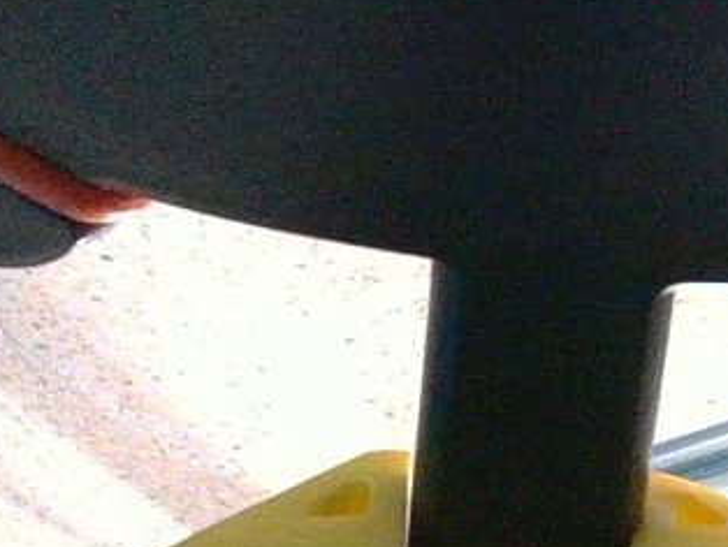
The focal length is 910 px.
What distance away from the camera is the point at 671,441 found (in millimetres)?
344

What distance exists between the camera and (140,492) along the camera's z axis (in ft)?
1.61

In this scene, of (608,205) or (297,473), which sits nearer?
(608,205)

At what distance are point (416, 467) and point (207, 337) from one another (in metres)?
0.29

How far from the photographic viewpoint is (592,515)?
77mm

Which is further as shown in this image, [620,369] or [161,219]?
[161,219]

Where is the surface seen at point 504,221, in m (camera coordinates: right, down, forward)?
(0.010, -0.004, 0.066)

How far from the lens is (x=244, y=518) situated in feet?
0.28

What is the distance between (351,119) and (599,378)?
0.03 meters

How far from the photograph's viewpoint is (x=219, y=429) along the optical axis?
42.3 cm

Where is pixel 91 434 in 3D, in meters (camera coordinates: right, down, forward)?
(-0.124, 0.073, 0.456)

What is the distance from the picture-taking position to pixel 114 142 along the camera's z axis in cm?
6.7

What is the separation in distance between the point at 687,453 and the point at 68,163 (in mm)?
324

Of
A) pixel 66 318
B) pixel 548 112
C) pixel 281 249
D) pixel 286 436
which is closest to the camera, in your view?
pixel 548 112

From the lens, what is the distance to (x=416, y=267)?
306mm

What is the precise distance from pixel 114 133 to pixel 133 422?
387mm

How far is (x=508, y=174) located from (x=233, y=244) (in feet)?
0.87

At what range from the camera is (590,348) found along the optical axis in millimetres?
71

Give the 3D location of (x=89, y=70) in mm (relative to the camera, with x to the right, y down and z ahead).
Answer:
(-18, -14, 63)

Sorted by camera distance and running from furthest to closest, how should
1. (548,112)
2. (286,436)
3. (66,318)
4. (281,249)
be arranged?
(286,436)
(66,318)
(281,249)
(548,112)

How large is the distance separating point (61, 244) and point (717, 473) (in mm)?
329

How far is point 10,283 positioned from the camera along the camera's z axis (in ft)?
1.24

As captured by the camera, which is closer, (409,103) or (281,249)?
(409,103)
